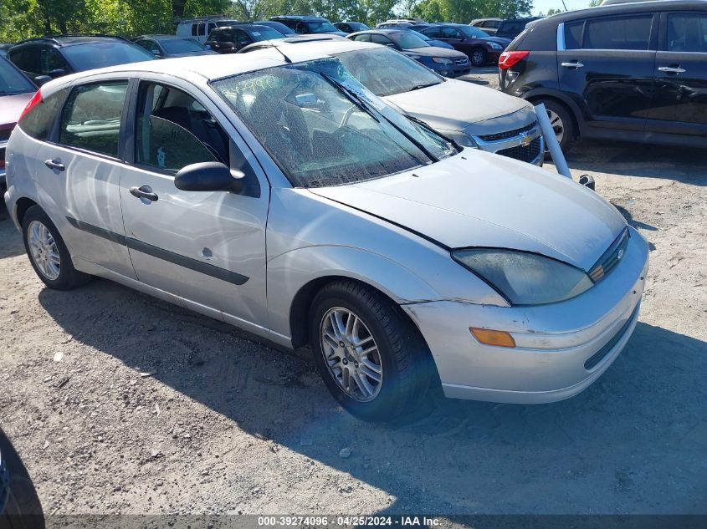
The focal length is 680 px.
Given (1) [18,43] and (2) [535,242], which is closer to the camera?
(2) [535,242]

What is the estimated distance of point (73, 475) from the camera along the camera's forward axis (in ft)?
10.4

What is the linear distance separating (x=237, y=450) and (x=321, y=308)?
793 mm

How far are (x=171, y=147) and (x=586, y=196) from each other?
2.41 metres

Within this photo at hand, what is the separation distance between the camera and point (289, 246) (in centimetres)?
334

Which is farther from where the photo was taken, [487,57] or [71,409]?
[487,57]

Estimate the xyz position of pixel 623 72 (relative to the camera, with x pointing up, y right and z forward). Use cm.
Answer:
(219, 308, 772)

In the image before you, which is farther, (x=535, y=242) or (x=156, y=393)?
(x=156, y=393)

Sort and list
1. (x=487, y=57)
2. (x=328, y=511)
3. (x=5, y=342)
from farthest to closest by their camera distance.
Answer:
(x=487, y=57) > (x=5, y=342) > (x=328, y=511)

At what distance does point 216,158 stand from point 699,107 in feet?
19.4

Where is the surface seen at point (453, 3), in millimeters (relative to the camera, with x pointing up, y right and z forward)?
(20976, 8068, 54469)

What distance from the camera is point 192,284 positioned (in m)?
3.90

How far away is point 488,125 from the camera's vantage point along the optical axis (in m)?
6.63

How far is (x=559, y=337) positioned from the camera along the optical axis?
9.42 feet

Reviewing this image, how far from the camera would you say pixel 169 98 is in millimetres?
3977

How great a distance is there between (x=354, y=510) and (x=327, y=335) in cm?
89

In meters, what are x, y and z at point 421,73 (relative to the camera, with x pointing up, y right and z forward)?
(2.21, 0.78, 7.84)

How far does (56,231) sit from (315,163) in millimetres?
2276

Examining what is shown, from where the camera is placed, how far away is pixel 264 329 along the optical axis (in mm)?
3658

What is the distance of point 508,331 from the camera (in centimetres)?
286

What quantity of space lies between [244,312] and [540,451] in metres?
1.68

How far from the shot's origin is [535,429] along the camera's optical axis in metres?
3.28

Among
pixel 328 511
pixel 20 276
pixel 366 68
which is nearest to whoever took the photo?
pixel 328 511
